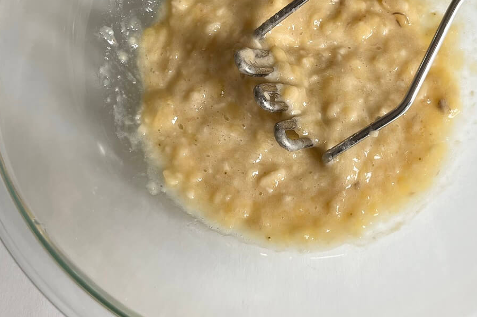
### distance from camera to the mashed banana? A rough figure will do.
about 41 cm

